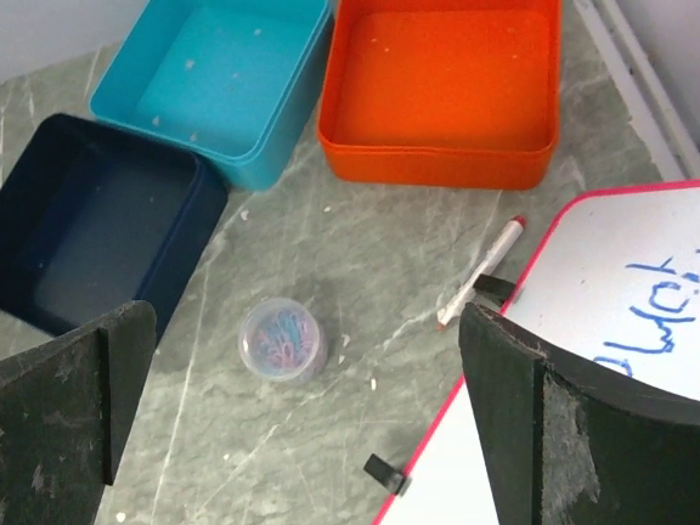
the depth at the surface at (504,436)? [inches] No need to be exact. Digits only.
4
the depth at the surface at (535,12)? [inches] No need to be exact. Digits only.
19
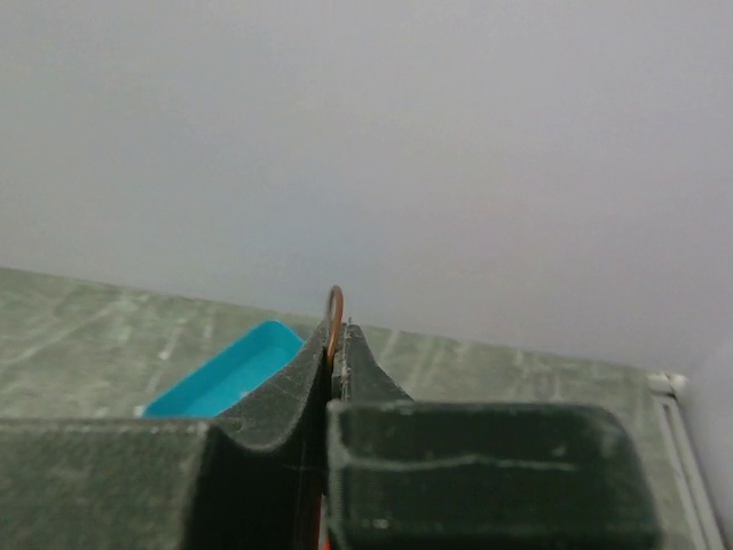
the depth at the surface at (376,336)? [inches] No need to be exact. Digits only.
25
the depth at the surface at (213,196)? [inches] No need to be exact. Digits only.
21
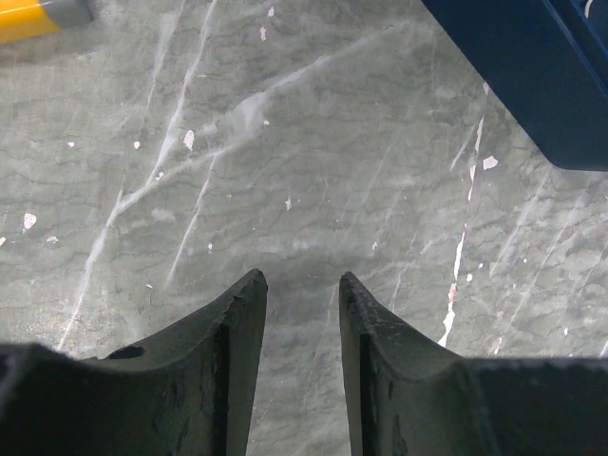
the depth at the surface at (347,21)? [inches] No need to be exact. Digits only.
7
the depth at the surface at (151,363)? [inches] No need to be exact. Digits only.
3
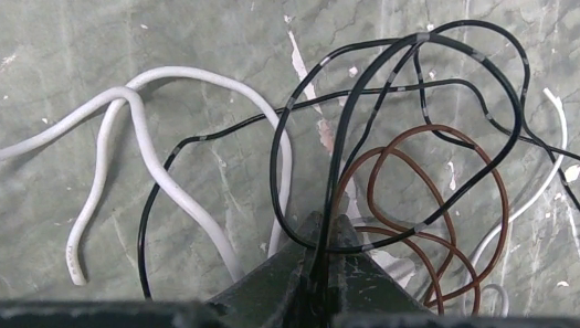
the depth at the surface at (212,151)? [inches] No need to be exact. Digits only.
6
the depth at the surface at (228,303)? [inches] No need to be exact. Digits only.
3
